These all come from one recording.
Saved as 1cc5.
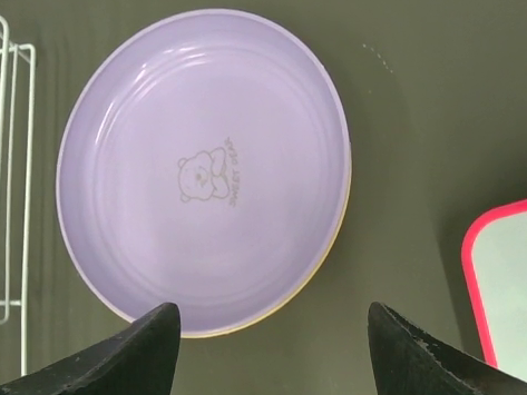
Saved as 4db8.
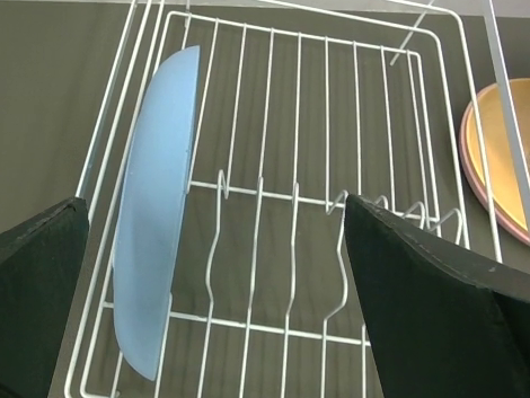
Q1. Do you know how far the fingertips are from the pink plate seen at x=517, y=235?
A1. The pink plate seen at x=517, y=235 is located 367 millimetres from the end effector's fingertips.

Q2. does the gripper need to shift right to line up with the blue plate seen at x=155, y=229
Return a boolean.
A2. false

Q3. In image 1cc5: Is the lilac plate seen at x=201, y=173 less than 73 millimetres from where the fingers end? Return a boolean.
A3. false

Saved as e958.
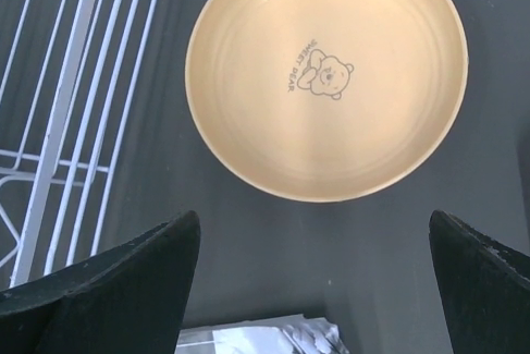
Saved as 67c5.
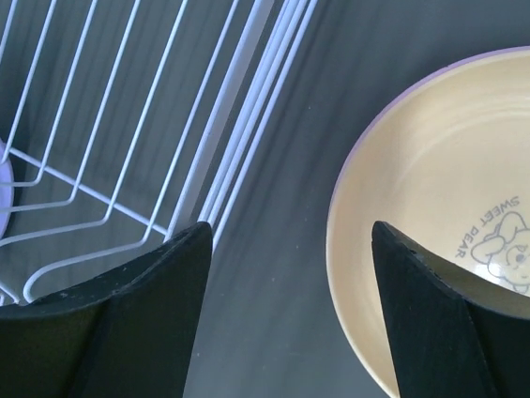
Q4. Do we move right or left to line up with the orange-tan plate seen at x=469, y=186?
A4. The lateral correction needed for the orange-tan plate seen at x=469, y=186 is to the right.

